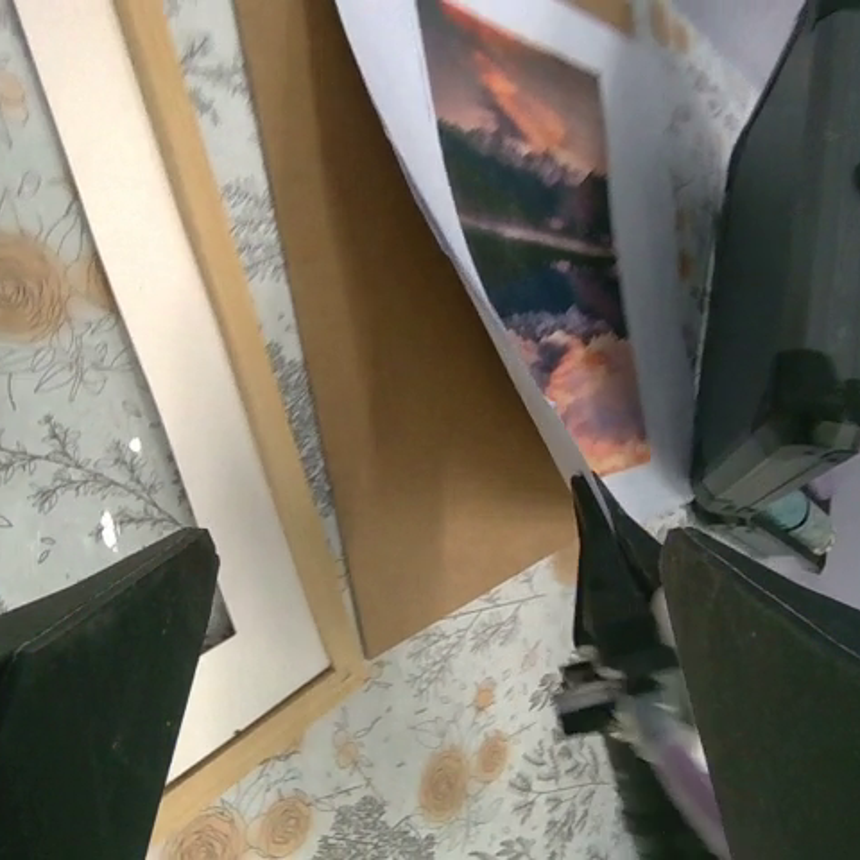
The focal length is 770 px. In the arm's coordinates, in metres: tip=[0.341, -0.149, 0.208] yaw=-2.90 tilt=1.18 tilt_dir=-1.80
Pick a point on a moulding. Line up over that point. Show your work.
Moulding: pixel (228, 359)
Spot straight below the gripper: (52, 522)
Offset right in the image ≈ 0.065 m
Offset up in the image ≈ 0.068 m
Image right, in the arm's axes = (cos(yaw), sin(yaw)) = (cos(-2.90), sin(-2.90)) = (-0.971, -0.239)
Image up, in the arm's axes = (-sin(yaw), cos(yaw)) = (0.239, -0.971)
Move = offset right × image right + offset up × image up = 0.065 × (-0.971, -0.239) + 0.068 × (0.239, -0.971) = (-0.047, -0.082) m
Goal = tip + move = (0.341, -0.149) + (-0.047, -0.082) = (0.294, -0.231) m
Length of the move = √((-0.047)² + (-0.082)²) = 0.095 m
Already lined up (within 0.02 m)? 0.095 ≥ 0.02, so no
